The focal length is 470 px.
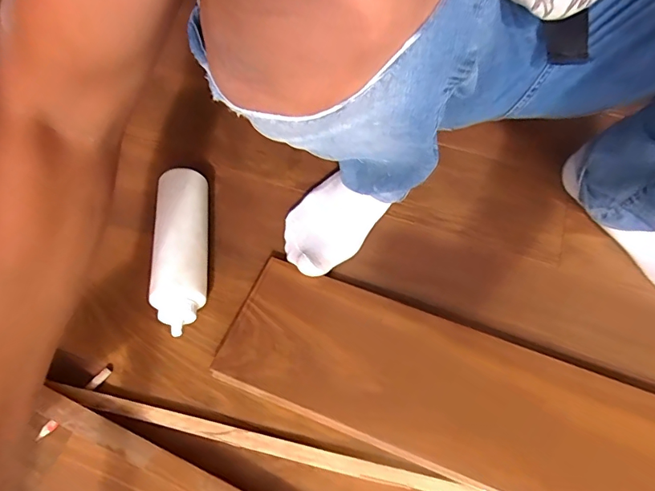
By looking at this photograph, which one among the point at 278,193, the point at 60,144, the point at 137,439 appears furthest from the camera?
the point at 278,193

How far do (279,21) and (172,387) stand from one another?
1.385 ft

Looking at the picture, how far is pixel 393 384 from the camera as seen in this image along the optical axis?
501mm

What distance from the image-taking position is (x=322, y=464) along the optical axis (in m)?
0.471

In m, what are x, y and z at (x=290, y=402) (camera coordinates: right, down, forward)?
(-0.037, 0.160, 0.482)

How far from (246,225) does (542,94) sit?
381mm

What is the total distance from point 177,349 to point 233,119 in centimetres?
35.4

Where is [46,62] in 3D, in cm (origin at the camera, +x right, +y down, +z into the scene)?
(-15.6, -10.2, 26.2)

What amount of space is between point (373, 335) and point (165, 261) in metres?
0.249

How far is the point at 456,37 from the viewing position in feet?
0.809

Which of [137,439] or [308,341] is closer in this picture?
[137,439]

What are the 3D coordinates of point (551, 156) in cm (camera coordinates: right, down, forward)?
(32.1, -12.7, 67.5)

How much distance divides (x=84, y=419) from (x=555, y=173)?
2.146 feet

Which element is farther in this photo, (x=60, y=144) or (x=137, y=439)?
(x=137, y=439)

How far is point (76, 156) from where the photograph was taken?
0.314 m

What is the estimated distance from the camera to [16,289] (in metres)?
0.283

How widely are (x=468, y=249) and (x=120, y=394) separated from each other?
0.444m

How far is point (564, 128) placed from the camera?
679 mm

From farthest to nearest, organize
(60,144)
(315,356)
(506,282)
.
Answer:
(506,282), (315,356), (60,144)

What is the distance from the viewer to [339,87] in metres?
0.227

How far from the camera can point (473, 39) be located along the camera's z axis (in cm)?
25.1

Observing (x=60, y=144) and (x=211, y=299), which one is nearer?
(x=60, y=144)

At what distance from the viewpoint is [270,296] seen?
1.805ft
